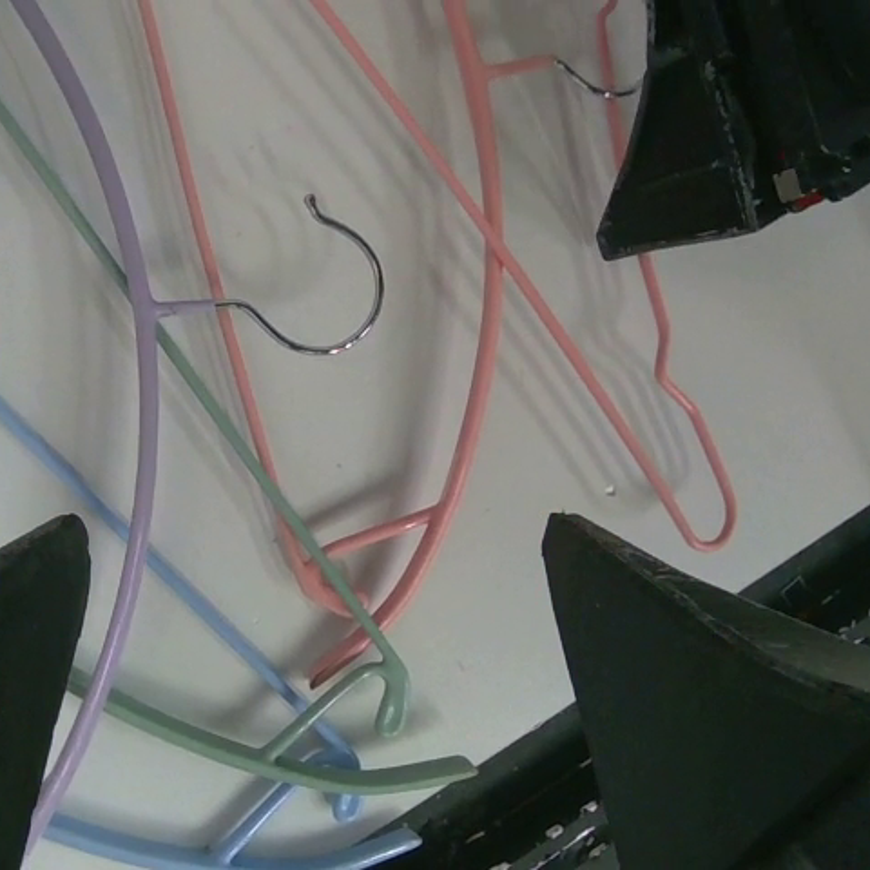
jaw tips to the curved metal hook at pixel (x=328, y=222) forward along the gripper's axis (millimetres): 159
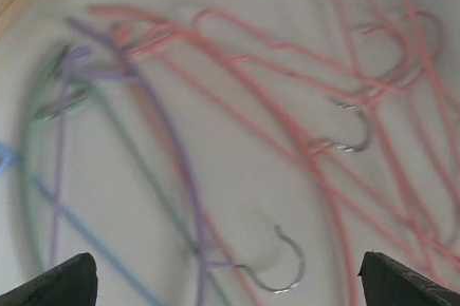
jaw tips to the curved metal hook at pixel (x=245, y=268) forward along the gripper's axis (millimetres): 127
